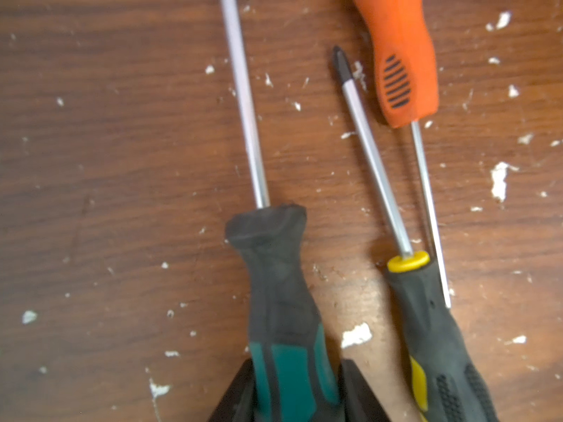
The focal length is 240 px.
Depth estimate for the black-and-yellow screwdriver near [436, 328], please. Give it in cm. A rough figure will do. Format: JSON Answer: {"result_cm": 8}
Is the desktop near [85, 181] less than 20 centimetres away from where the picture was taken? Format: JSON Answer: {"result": true}
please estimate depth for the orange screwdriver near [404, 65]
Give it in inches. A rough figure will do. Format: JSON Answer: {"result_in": 3}
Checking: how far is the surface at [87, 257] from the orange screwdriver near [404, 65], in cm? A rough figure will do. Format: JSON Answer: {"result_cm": 12}
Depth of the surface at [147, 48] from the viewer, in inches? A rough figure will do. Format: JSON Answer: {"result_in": 3}
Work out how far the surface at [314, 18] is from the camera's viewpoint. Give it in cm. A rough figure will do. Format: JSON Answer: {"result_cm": 9}
